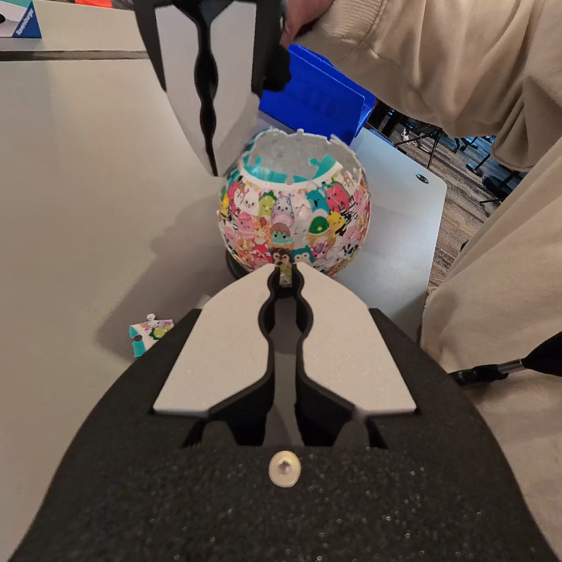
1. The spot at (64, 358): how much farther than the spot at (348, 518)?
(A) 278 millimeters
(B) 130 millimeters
B
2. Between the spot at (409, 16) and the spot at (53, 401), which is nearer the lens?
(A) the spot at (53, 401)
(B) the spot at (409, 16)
A
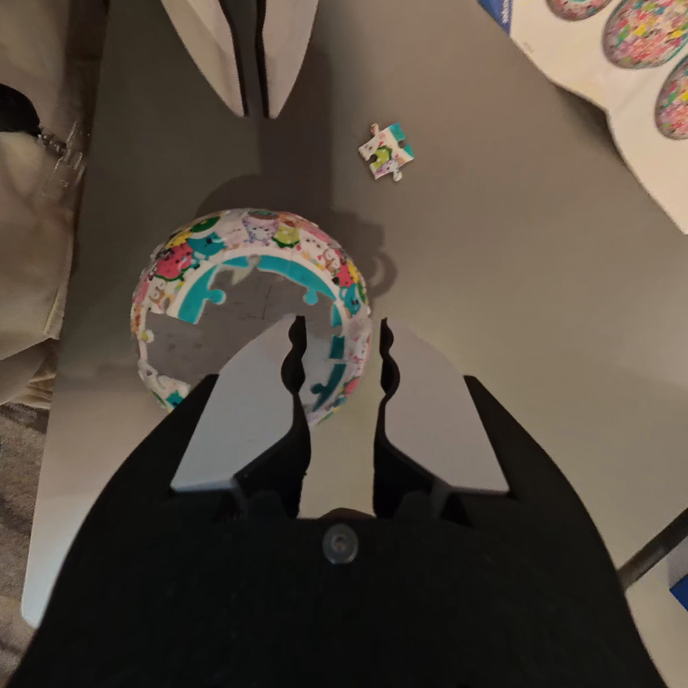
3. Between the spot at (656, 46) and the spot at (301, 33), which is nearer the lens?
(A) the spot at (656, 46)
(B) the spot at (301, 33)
B
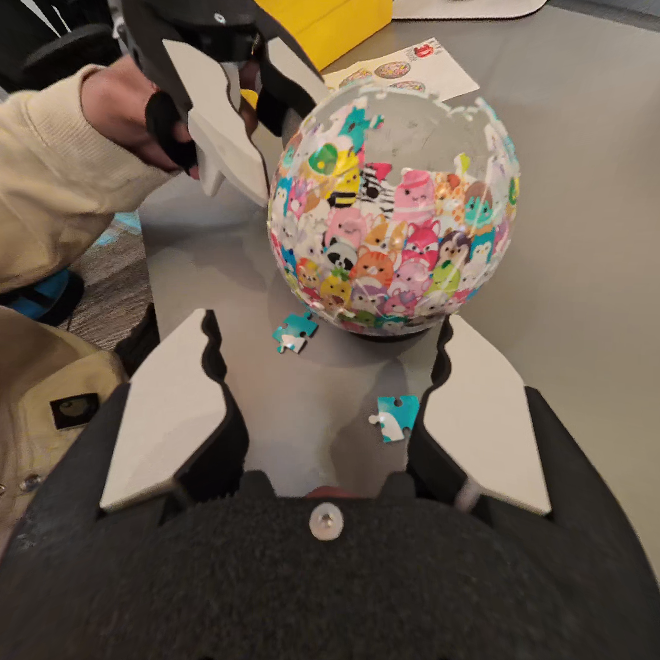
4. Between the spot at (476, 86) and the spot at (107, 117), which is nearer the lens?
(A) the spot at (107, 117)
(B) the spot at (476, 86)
A
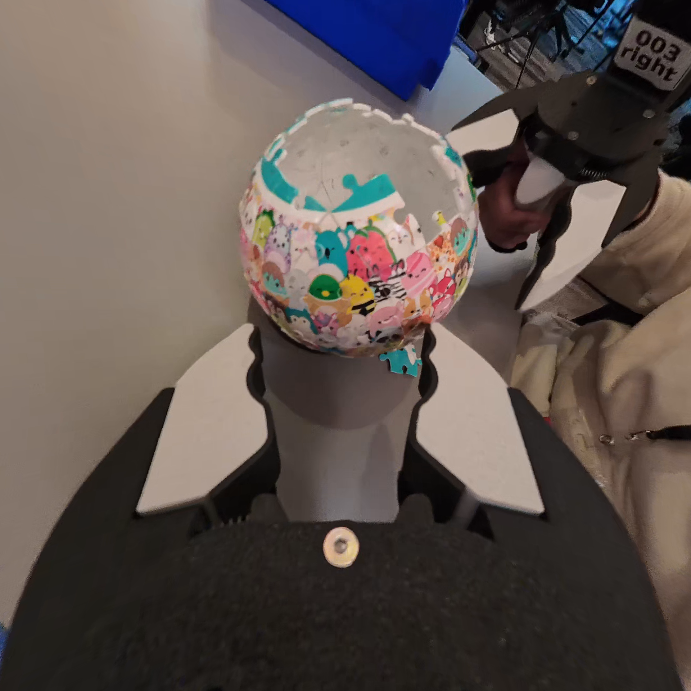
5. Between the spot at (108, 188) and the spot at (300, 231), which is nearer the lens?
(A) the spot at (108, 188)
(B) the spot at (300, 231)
B
